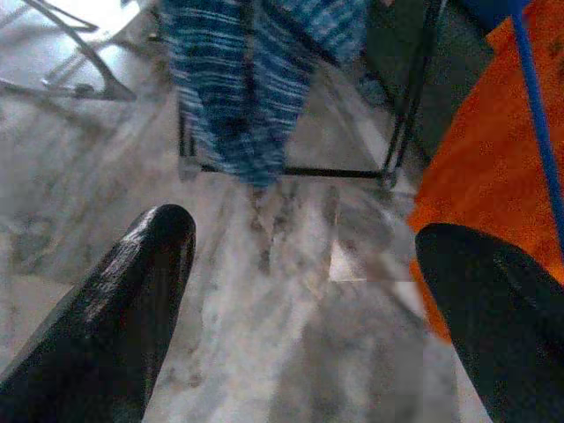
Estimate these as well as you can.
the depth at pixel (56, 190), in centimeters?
Pixel (56, 190) sits about 84.0 centimeters away.

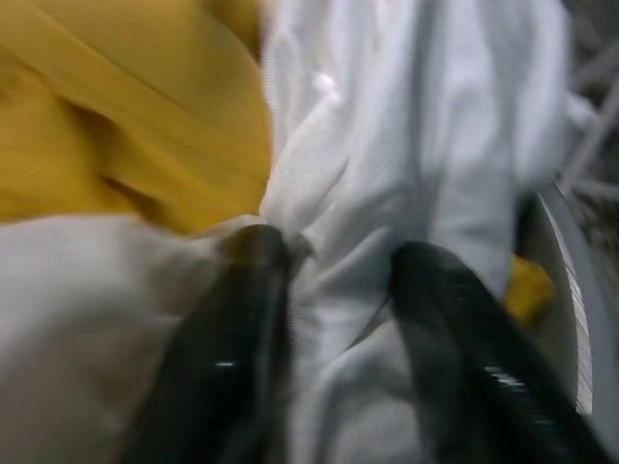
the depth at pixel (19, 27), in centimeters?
Pixel (19, 27) sits about 8.1 centimeters away.

